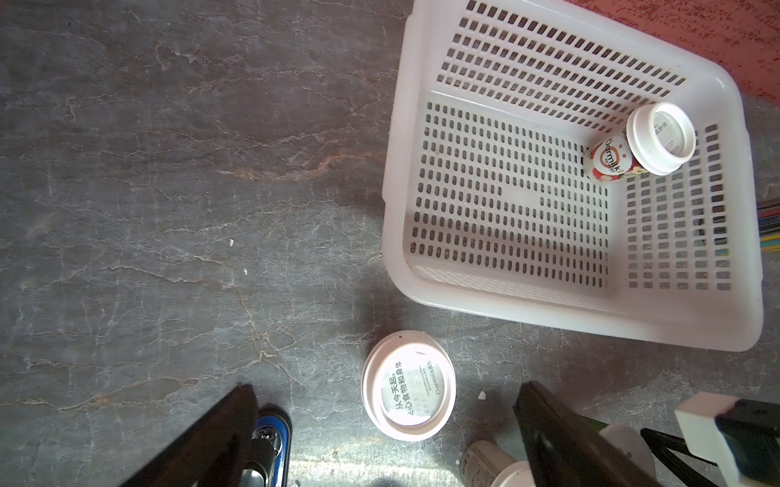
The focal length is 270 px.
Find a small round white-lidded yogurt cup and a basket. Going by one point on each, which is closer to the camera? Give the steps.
Small round white-lidded yogurt cup: at (407, 371), depth ≈ 21.1 cm
Basket: at (632, 257), depth ≈ 33.1 cm
Compare the depths: 21.1 < 33.1
Closer to the camera: small round white-lidded yogurt cup
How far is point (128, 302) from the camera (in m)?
0.235
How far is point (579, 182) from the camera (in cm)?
34.6
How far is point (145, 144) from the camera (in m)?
0.256
